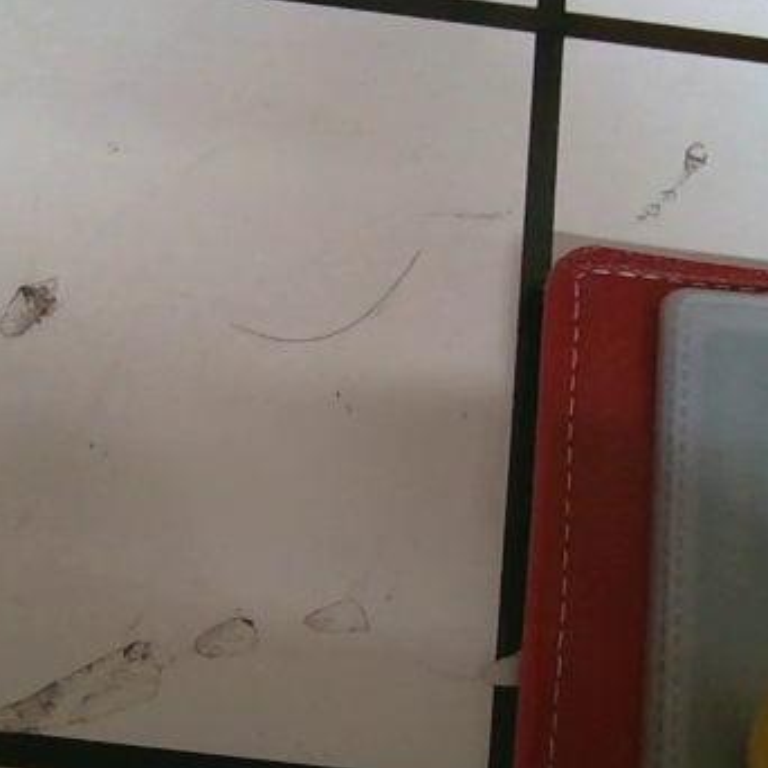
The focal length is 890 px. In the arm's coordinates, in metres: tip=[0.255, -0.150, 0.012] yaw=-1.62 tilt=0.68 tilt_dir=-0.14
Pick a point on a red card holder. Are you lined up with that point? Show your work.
Red card holder: at (582, 665)
Spot straight below the gripper: (309, 709)
Offset right in the image ≈ 0.031 m
Offset up in the image ≈ 0.006 m
Image right, in the arm's axes = (cos(yaw), sin(yaw)) = (cos(-1.62), sin(-1.62)) = (-0.049, -0.999)
Image up, in the arm's axes = (-sin(yaw), cos(yaw)) = (0.999, -0.049)
Move = offset right * image right + offset up * image up = 0.031 * (-0.049, -0.999) + 0.006 * (0.999, -0.049) = (0.004, -0.031) m
Goal = tip + move = (0.255, -0.150) + (0.004, -0.031) = (0.259, -0.181) m
Length of the move = sqrt(0.004^2 + (-0.031)^2) = 0.031 m
Lined up (within 0.02 m)? 0.031 >= 0.02, so no
